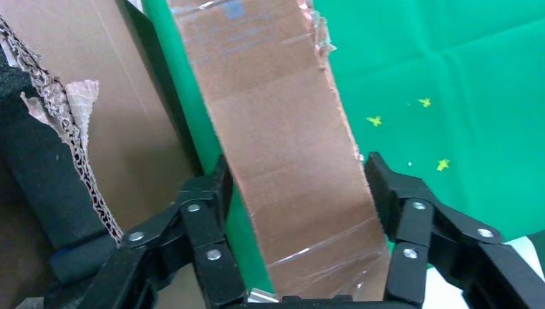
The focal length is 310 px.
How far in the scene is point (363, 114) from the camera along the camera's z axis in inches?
15.53

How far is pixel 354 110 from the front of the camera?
394 millimetres

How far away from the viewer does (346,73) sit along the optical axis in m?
0.388

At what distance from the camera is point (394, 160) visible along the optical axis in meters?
0.402

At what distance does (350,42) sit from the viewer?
15.11 inches

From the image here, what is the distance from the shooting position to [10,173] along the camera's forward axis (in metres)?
0.378

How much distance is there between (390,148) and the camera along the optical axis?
40.0 cm

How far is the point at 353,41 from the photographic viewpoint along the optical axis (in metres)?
0.383
